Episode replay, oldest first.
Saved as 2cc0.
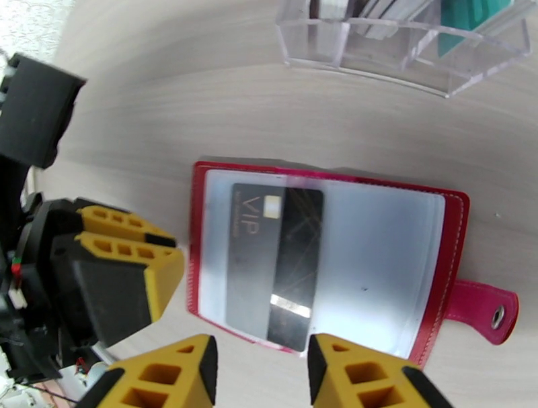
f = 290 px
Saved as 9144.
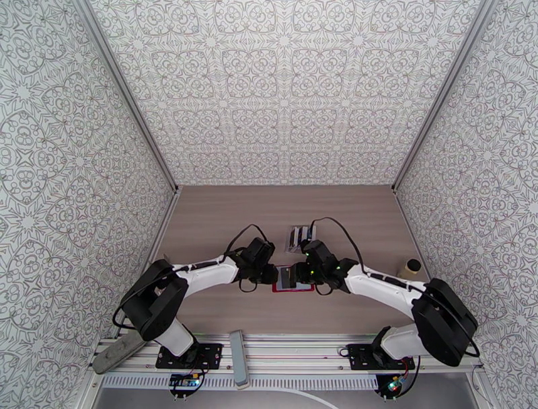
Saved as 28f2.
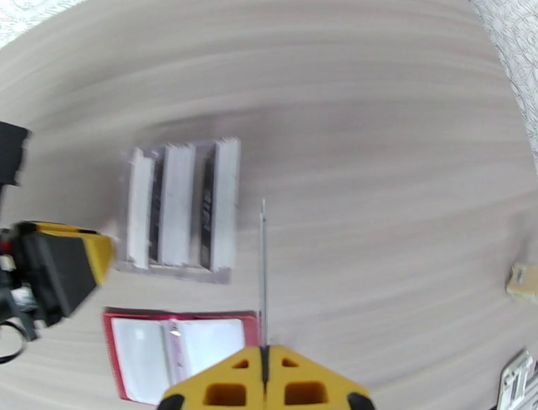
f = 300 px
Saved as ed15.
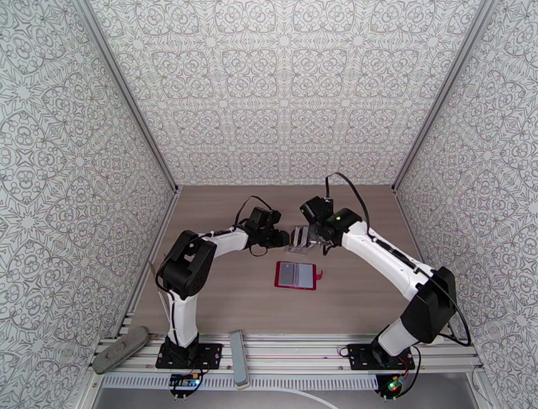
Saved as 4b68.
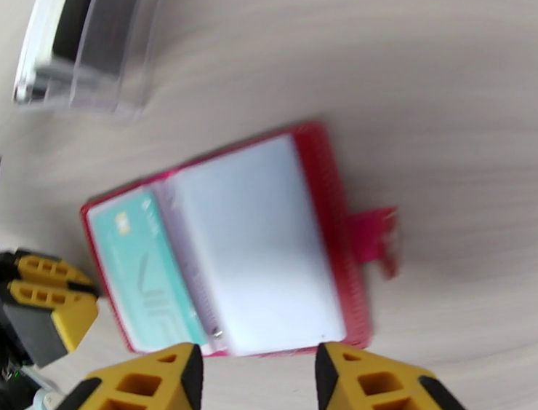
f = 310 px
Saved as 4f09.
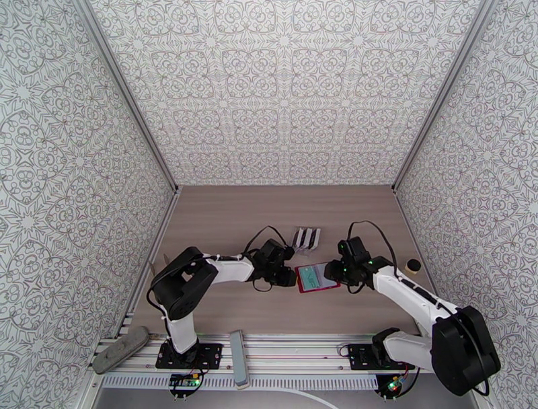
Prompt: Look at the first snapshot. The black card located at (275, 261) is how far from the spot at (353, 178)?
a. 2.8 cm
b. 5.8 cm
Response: b. 5.8 cm

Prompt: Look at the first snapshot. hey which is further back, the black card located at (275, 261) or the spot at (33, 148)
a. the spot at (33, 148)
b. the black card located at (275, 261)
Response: b. the black card located at (275, 261)

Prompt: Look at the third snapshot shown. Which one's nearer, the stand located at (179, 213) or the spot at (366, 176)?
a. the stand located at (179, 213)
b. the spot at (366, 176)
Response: a. the stand located at (179, 213)

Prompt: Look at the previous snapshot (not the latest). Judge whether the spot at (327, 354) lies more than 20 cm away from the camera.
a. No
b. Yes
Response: a. No

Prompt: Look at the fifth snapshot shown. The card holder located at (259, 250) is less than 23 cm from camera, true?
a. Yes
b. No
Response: a. Yes

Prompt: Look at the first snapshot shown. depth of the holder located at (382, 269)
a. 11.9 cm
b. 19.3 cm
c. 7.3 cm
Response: a. 11.9 cm

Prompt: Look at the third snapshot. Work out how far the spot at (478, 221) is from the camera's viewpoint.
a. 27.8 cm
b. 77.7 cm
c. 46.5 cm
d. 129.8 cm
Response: a. 27.8 cm

